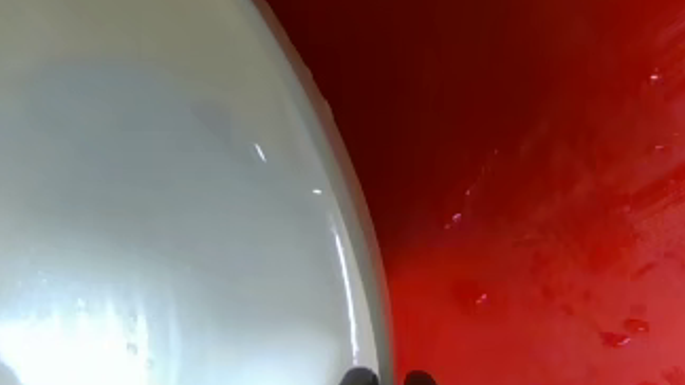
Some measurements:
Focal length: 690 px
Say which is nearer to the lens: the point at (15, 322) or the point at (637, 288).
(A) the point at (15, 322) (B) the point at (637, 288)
B
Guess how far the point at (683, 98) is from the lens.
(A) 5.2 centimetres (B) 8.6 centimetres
B
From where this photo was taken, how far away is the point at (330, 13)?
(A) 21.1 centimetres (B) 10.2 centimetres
B
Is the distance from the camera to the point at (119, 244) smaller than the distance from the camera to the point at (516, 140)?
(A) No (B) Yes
A
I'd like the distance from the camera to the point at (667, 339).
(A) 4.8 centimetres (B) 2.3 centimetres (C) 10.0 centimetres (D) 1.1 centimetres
C
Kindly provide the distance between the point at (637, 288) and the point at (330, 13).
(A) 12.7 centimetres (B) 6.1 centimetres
B
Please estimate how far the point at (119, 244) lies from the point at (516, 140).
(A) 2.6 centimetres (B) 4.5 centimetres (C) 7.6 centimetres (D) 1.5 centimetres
C
